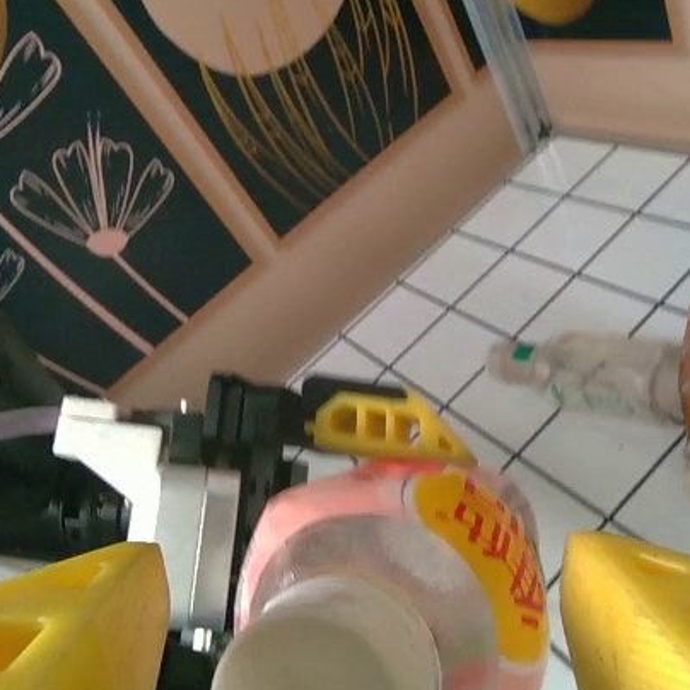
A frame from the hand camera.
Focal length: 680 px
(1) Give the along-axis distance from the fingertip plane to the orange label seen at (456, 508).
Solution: 3.6 centimetres
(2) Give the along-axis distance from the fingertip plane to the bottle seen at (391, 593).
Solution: 0.6 centimetres
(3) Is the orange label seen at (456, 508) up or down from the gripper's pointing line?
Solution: down
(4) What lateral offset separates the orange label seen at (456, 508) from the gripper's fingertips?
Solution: right by 2.0 centimetres
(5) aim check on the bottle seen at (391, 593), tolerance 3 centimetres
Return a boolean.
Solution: true
